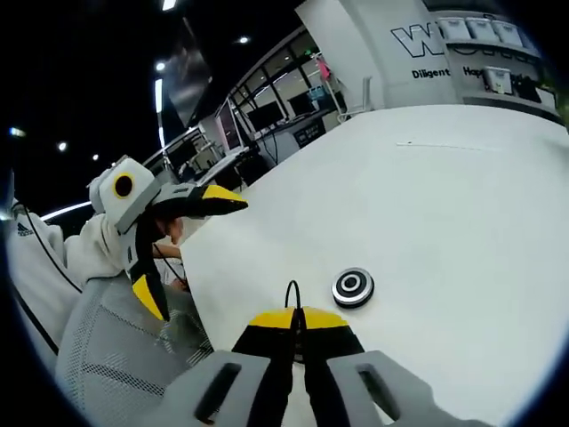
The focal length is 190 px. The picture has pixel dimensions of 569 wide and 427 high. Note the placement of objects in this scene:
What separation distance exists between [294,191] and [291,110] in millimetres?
4008

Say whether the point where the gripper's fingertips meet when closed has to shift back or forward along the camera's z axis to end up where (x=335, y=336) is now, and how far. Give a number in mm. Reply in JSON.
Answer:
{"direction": "back", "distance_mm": 56}

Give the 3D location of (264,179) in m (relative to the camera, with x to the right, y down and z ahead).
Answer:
(-0.101, -0.142, 0.659)

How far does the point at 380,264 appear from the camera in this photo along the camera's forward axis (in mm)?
193

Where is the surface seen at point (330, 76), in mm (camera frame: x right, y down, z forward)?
(495, -1886, 1931)

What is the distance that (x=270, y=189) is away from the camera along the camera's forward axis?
54.5cm

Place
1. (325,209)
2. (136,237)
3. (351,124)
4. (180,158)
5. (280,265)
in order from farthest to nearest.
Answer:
1. (180,158)
2. (351,124)
3. (325,209)
4. (280,265)
5. (136,237)

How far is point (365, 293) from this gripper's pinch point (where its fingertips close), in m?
0.073

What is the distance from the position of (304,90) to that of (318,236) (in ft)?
12.632

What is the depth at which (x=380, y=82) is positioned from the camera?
162.5 cm

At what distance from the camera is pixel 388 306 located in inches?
5.92

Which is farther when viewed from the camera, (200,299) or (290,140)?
(290,140)

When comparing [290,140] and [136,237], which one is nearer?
[136,237]

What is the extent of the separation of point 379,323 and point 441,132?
1.767 feet

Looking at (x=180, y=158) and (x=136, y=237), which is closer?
(x=136, y=237)

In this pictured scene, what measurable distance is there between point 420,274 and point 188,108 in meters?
1.009

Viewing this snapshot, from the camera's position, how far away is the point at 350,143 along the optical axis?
56.8 centimetres

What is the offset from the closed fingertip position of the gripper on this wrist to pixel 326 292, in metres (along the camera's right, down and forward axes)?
(0.034, 0.021, 0.073)

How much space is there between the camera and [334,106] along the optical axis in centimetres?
220.0

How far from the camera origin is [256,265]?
295 millimetres

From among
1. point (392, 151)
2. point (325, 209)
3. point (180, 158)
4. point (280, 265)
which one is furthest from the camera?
point (180, 158)

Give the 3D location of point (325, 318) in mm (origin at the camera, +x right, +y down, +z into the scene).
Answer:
(17, 52, 88)

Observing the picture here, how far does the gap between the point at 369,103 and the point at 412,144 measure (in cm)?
158.6

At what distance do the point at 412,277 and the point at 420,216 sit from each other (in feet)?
0.317

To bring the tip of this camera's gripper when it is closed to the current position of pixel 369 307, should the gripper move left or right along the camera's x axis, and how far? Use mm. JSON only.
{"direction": "right", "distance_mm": 71}

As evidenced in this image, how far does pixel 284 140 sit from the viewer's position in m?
2.114

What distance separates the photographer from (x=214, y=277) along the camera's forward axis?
0.321 m
